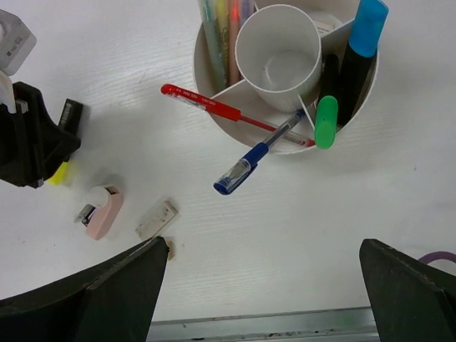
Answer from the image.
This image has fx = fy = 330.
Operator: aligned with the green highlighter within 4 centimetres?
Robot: no
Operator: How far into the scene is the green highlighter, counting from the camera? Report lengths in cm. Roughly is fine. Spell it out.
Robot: twenty-five centimetres
